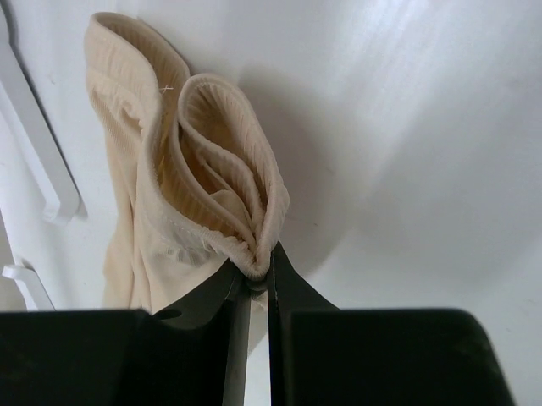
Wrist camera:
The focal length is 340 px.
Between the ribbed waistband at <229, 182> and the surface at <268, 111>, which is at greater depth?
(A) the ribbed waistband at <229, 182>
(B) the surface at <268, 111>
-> B
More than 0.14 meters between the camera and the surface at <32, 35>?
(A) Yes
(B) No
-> A
